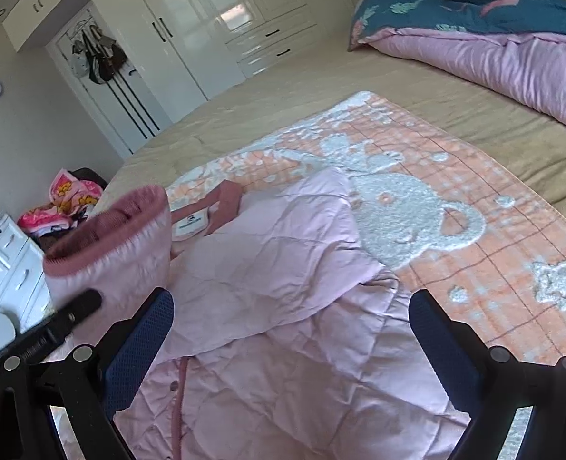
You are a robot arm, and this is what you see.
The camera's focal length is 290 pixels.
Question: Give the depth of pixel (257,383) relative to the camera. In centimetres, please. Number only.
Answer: 26.0

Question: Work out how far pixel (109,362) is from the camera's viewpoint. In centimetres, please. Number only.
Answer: 6.7

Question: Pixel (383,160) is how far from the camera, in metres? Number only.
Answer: 0.441

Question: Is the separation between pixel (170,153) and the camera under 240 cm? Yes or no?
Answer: yes

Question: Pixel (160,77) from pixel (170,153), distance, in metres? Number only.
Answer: 1.674

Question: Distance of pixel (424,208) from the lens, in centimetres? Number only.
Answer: 33.5

